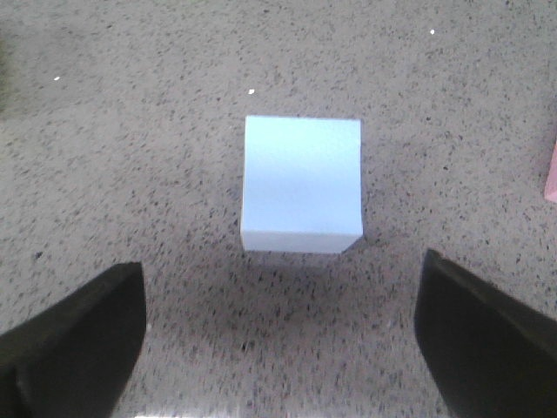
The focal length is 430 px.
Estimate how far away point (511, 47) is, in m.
0.313
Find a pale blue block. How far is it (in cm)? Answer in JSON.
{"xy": [302, 183], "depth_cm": 21.1}
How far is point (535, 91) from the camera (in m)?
0.302
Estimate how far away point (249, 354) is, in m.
0.243
